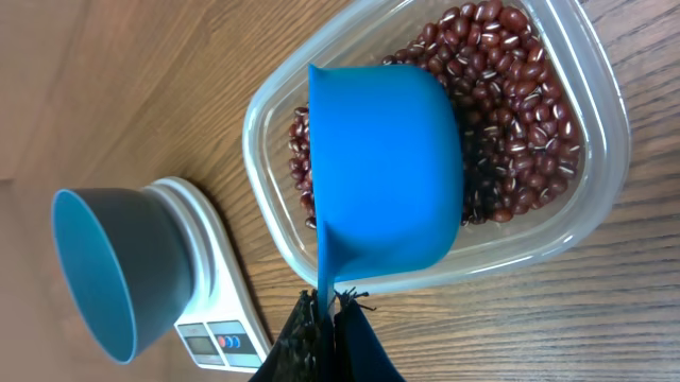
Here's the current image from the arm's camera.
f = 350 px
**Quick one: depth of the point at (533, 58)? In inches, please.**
I'd say 5.0 in.

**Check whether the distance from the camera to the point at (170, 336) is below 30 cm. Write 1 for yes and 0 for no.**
0

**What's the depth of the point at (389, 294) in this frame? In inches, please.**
The camera is 9.6 in from the point at (389, 294).

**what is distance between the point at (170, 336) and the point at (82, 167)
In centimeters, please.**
About 31.1 cm.

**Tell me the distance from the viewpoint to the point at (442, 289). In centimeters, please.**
Close to 22.0 cm.

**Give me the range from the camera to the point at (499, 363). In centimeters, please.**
The point at (499, 363) sits about 20.7 cm away.

